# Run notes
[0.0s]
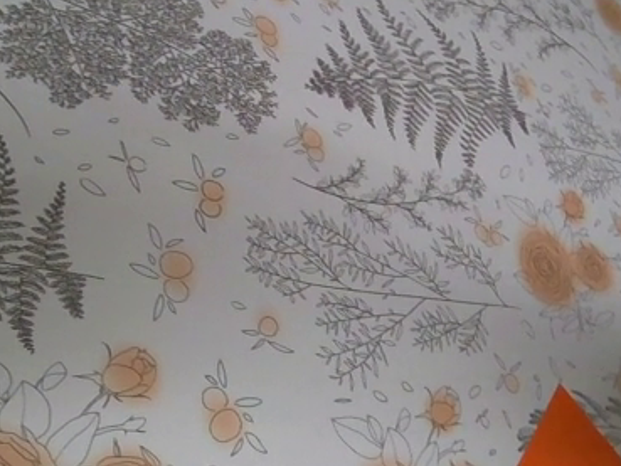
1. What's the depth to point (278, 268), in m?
I'd estimate 0.267 metres.
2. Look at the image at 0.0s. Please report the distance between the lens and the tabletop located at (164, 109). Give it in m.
Roughly 0.266 metres.
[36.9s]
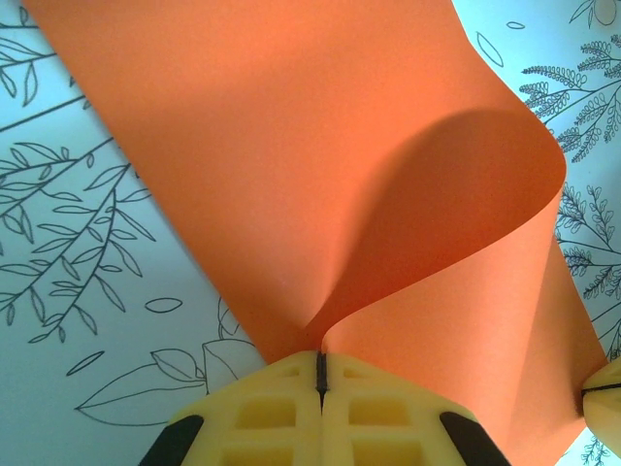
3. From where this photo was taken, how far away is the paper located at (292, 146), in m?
The camera is 0.091 metres from the paper located at (292, 146).
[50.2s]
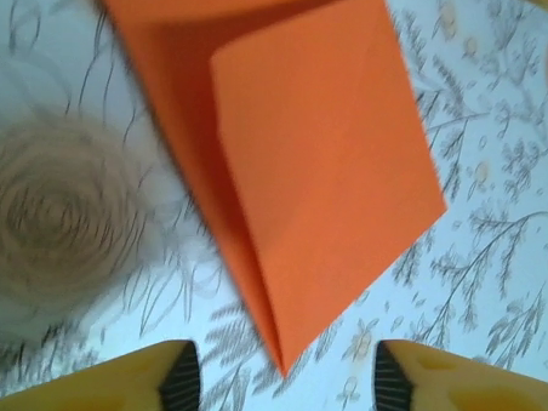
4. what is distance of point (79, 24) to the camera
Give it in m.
It's roughly 0.104 metres from the lens.
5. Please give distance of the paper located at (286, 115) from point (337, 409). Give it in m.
It comes to 0.101 metres.
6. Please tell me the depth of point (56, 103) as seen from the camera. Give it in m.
Close to 0.102 metres.
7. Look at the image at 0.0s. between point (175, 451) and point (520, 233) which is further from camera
Looks like point (520, 233).
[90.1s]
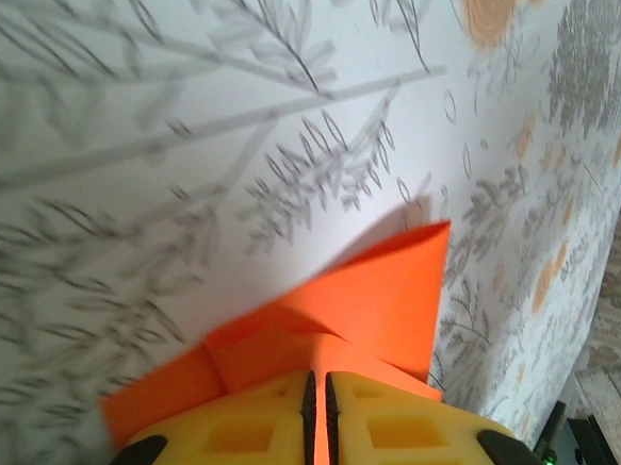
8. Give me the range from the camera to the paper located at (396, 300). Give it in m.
Depth: 0.113 metres.
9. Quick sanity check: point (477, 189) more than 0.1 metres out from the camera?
yes
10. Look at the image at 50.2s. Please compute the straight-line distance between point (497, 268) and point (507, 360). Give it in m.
Approximately 0.049 metres.
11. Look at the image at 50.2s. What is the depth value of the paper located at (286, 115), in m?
0.131 metres, roughly.
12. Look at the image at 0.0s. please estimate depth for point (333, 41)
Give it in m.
Maybe 0.336 metres.
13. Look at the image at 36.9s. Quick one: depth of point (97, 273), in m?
Maybe 0.078 metres.
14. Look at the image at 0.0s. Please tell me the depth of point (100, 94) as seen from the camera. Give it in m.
It's about 0.253 metres away.
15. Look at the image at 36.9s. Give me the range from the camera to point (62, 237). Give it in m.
Around 0.076 metres.
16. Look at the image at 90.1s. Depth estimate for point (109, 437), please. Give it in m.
About 0.063 metres from the camera.
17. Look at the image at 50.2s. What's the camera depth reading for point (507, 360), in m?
It's roughly 0.232 metres from the lens.
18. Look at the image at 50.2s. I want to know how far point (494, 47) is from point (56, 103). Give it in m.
The distance is about 0.187 metres.
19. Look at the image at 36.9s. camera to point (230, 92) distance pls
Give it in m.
About 0.085 metres from the camera.
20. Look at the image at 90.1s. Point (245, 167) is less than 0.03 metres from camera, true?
no
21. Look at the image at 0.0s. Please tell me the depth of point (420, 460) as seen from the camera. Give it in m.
0.269 metres from the camera.
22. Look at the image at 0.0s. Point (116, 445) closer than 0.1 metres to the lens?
no
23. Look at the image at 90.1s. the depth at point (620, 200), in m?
Point (620, 200) sits about 0.502 metres away.
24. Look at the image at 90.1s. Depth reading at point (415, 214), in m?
Estimated at 0.120 metres.
